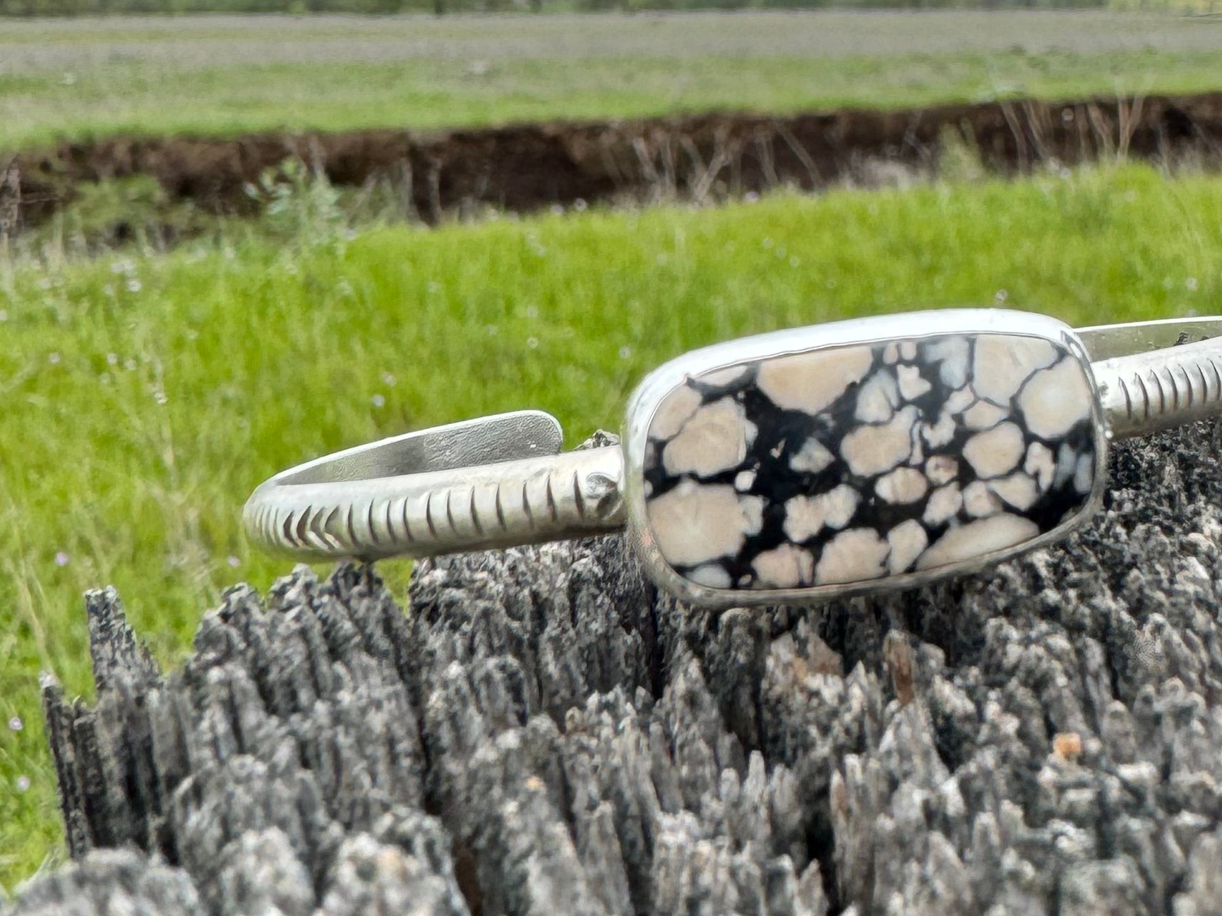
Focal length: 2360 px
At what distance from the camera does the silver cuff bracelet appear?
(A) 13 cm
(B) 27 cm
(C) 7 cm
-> (A) 13 cm
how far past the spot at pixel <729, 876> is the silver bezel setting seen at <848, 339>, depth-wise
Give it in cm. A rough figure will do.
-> 3 cm
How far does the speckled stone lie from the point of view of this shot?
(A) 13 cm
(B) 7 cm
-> (A) 13 cm
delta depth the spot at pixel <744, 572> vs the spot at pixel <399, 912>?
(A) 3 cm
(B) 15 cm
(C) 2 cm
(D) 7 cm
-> (A) 3 cm
